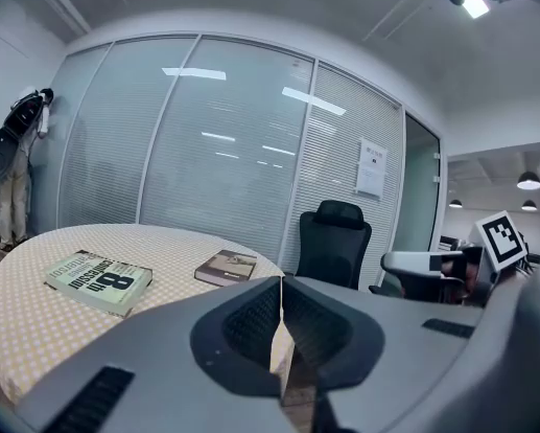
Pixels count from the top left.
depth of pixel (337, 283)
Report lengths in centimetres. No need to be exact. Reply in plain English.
The camera is separated from pixel (337, 283) by 99 cm.
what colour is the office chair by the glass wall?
The office chair is black.
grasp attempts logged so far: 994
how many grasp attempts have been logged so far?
994 grasp attempts have been logged so far.
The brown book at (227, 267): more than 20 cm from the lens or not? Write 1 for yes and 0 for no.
1
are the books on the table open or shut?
both shut
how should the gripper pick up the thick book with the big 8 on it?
Grip it firmly across the spine and the opposite edge so the cover doesn't flop open, and lift it slowly.
